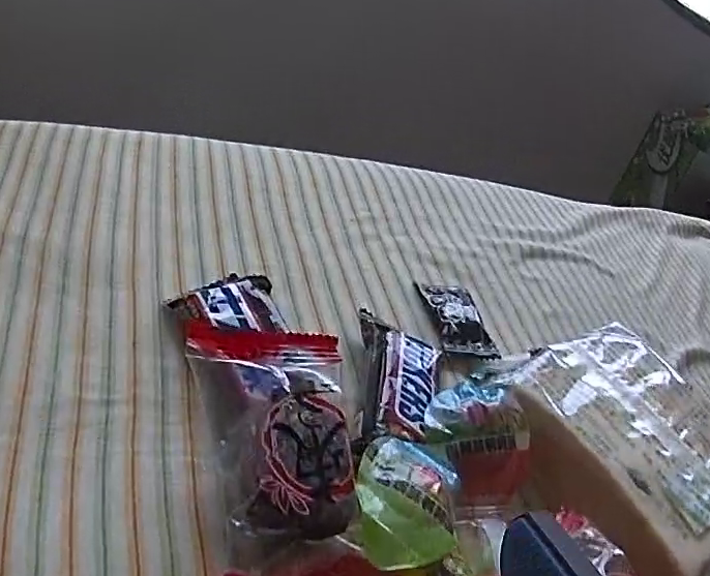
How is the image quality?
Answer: Slightly soft, with glare on the plastic
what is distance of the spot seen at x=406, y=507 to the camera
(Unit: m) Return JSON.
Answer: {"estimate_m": 0.175}
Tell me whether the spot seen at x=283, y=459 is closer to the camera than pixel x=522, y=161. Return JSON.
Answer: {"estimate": true}
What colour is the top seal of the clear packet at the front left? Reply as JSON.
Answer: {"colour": "red"}
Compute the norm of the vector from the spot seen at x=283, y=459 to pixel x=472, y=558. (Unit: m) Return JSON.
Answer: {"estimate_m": 0.073}
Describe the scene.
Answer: Several wrapped snacks lie on a striped cloth, including small dark-wrapped bars and a clear packet with something dark inside. Shiny clear packaging sits at the right, and a plain grey surface fills the background.
